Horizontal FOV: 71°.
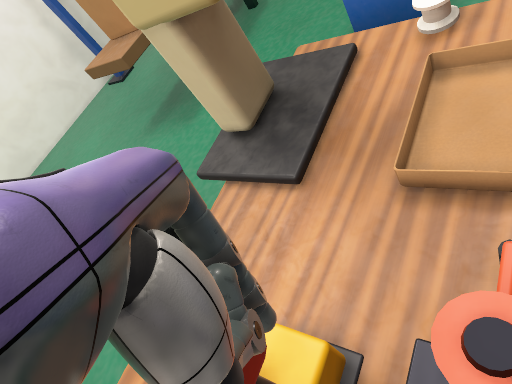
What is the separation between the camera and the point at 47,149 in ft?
14.01

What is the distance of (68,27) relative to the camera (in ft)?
13.44

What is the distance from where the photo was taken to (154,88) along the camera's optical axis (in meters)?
3.74

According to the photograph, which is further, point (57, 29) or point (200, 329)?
point (57, 29)

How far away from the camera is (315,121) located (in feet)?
2.68

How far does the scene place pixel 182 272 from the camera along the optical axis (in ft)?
0.29

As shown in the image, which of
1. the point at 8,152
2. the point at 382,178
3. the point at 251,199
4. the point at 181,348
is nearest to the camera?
the point at 181,348

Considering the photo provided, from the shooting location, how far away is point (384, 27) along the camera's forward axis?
3.100 feet

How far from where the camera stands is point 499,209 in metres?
0.53

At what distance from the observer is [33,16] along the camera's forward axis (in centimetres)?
407.8

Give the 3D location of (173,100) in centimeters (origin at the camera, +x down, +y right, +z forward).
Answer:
(-84.4, -76.1, 331.4)

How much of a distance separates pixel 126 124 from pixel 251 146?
9.880ft

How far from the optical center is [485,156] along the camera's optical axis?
0.59 m

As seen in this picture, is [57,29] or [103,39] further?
[103,39]

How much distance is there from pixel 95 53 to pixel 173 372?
4.94m

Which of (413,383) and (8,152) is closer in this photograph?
(413,383)

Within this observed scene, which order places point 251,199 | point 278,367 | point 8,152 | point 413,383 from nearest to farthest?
1. point 413,383
2. point 278,367
3. point 251,199
4. point 8,152

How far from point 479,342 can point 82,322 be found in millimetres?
348

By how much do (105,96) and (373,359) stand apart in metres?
4.65

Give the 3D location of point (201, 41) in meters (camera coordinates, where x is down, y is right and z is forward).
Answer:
(-0.319, -0.116, 0.762)

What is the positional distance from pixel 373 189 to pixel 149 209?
0.62 meters

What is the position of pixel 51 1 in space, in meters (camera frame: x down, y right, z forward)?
(-2.041, -2.191, 3.849)

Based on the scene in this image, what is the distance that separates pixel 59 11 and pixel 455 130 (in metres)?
4.52
